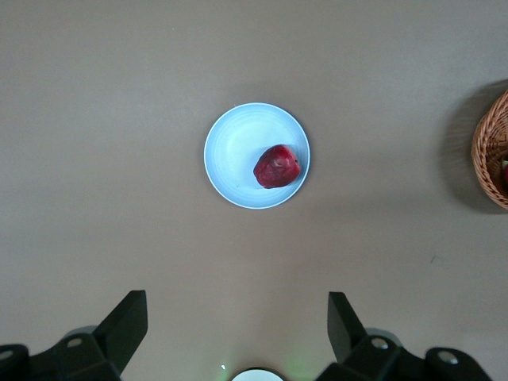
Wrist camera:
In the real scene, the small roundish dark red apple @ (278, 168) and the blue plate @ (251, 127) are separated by 4.1 inches, point to point.
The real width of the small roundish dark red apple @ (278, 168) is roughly 3.2 inches.
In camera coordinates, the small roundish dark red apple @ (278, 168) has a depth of 21.1 inches.
